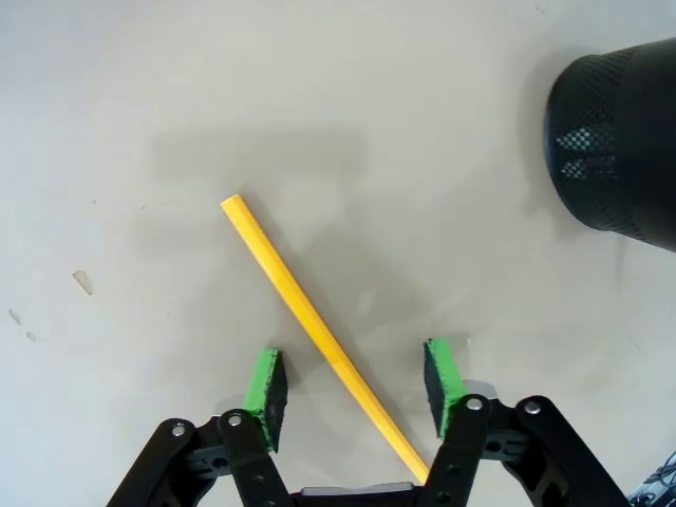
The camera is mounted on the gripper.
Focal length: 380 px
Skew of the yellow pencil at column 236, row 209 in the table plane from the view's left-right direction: 59 degrees
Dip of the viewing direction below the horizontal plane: 75 degrees
